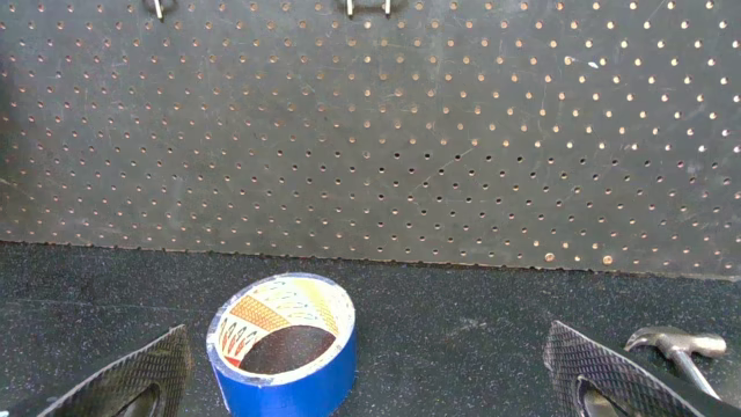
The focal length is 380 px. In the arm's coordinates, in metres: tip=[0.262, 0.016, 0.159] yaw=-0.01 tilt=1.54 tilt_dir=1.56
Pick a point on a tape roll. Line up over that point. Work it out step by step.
Tape roll: at (281, 345)
Spot straight below the gripper: below the image
Offset right in the image ≈ -0.067 m
Offset up in the image ≈ 0.120 m
Image right, in the arm's axes = (cos(yaw), sin(yaw)) = (cos(-0.01), sin(-0.01)) = (1.000, -0.010)
Image up, in the arm's axes = (-sin(yaw), cos(yaw)) = (0.010, 1.000)
Move = offset right · image right + offset up · image up = -0.067 · (1.000, -0.010) + 0.120 · (0.010, 1.000) = (-0.066, 0.121) m
Goal = tip + move = (0.262, 0.016) + (-0.066, 0.121) = (0.196, 0.137) m
Length of the move = √((-0.066)² + 0.121²) = 0.138 m
Lined up before moving (within 0.02 m)? 0.138 ≥ 0.02, so no
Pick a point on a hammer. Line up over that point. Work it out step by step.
Hammer: at (679, 345)
Spot straight below the gripper: below the image
Offset right in the image ≈ 0.208 m
Offset up in the image ≈ 0.108 m
Image right, in the arm's axes = (cos(yaw), sin(yaw)) = (cos(-0.01), sin(-0.01)) = (1.000, -0.010)
Image up, in the arm's axes = (-sin(yaw), cos(yaw)) = (0.010, 1.000)
Move = offset right · image right + offset up · image up = 0.208 · (1.000, -0.010) + 0.108 · (0.010, 1.000) = (0.209, 0.106) m
Goal = tip + move = (0.262, 0.016) + (0.209, 0.106) = (0.471, 0.122) m
Length of the move = √(0.209² + 0.106²) = 0.234 m
Lined up before moving (within 0.02 m)? 0.234 ≥ 0.02, so no
